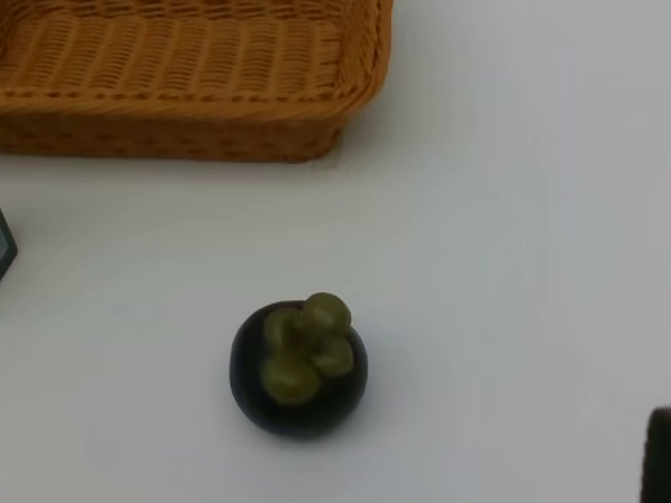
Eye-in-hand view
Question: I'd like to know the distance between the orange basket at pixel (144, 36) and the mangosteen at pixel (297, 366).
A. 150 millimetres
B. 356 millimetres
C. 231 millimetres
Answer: B

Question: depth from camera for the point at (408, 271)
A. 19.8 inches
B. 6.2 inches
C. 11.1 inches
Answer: A

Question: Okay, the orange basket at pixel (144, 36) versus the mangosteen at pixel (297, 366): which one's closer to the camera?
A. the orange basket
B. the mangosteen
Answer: B

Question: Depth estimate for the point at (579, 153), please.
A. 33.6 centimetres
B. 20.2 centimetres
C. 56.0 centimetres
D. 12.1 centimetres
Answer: C

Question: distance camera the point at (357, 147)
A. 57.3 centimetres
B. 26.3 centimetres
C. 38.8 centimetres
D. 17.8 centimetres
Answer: A

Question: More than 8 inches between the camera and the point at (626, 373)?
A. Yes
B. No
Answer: A

